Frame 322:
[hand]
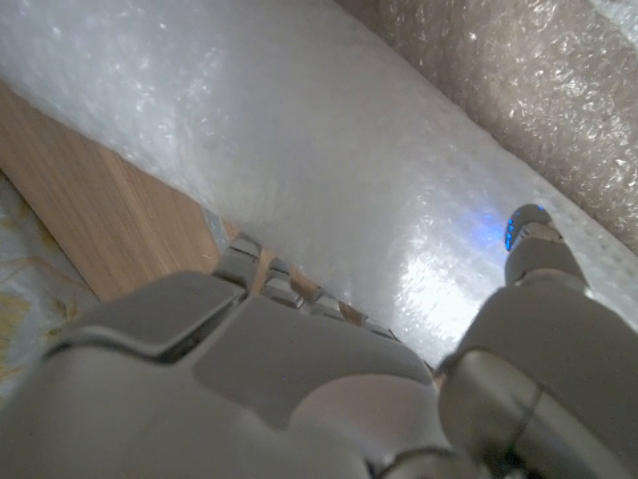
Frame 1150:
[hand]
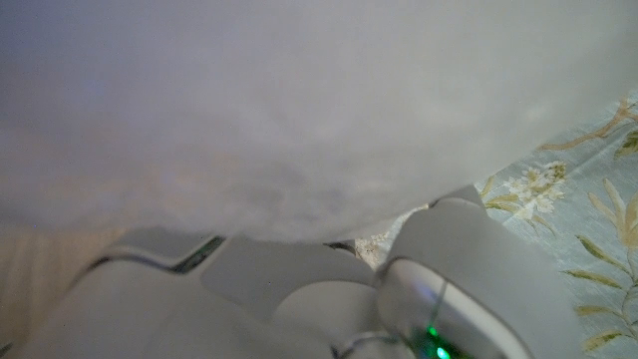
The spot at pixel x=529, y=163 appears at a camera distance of 38.3 centimeters.
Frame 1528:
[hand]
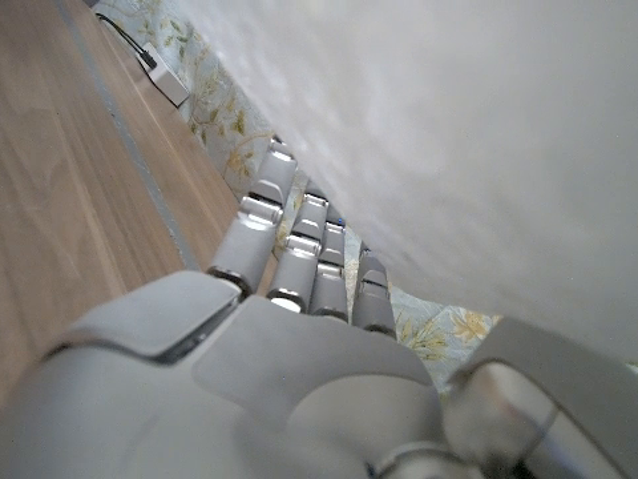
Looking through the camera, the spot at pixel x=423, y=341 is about 42.0 centimeters away.
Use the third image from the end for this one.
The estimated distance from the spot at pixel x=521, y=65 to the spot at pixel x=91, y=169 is 38.0 centimeters.
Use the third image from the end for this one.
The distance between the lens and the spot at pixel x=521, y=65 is 15.1 centimeters.
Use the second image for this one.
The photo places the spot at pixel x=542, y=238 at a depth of 36.1 centimeters.
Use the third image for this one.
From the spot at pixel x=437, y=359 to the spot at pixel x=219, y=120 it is 63.9 centimeters.
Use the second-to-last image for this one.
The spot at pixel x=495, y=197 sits 39.9 centimeters from the camera.
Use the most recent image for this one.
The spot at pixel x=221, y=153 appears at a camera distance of 68.7 centimeters.
